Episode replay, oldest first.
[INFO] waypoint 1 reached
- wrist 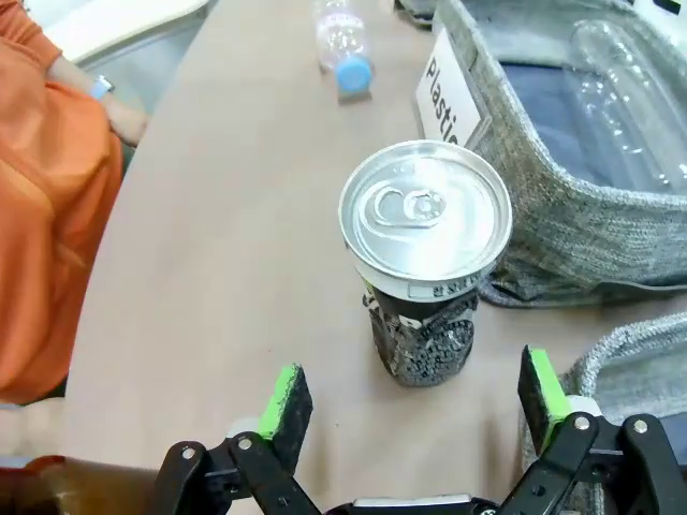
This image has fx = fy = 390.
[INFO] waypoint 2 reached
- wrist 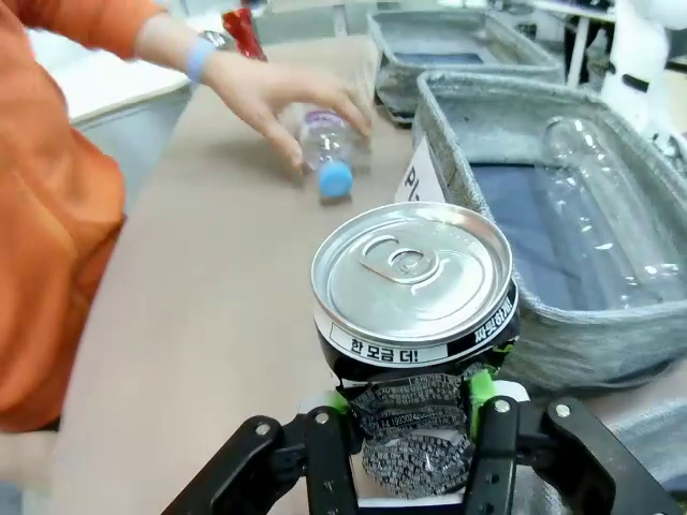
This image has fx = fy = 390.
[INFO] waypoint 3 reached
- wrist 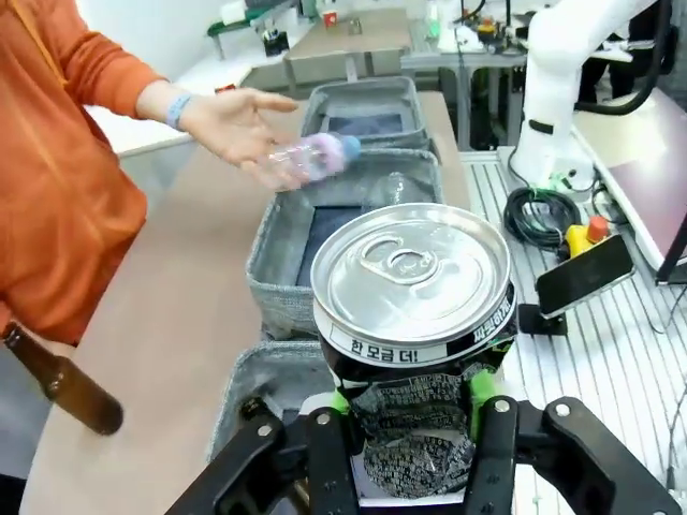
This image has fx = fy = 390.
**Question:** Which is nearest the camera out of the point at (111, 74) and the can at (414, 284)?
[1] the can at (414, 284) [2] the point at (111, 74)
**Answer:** 1

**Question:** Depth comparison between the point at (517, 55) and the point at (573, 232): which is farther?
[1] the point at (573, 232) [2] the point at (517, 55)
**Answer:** 2

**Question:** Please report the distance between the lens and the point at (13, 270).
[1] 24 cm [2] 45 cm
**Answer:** 2

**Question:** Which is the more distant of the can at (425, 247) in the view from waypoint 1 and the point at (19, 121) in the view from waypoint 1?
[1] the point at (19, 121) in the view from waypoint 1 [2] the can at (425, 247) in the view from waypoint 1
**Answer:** 1

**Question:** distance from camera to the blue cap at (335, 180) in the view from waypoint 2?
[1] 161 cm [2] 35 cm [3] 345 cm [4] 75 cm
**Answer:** 2

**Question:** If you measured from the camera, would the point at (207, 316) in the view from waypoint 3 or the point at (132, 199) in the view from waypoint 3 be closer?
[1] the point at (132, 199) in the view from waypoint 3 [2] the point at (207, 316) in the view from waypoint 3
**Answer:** 2

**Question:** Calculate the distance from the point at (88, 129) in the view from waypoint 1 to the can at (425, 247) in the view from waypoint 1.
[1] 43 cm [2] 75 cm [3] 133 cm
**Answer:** 1

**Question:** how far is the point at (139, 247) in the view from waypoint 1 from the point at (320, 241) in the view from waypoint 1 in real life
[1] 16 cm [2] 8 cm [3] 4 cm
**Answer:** 1

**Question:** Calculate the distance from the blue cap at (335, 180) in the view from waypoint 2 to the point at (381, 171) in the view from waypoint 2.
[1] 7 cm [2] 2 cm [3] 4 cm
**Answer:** 1

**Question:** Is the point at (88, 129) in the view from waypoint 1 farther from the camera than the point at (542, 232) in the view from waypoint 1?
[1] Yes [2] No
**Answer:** 1

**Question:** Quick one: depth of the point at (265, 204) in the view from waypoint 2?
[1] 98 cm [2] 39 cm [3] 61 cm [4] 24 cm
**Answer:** 2

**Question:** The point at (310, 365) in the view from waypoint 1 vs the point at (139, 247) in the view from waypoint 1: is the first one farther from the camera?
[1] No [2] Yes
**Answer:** 1

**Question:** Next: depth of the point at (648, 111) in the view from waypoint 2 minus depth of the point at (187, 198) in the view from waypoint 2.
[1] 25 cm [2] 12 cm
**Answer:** 2

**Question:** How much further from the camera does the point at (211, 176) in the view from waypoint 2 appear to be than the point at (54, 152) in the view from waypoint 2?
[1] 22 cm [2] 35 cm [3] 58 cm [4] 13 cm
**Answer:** 4

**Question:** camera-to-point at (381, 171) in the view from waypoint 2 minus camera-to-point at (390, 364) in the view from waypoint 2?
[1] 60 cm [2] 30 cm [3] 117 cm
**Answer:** 2

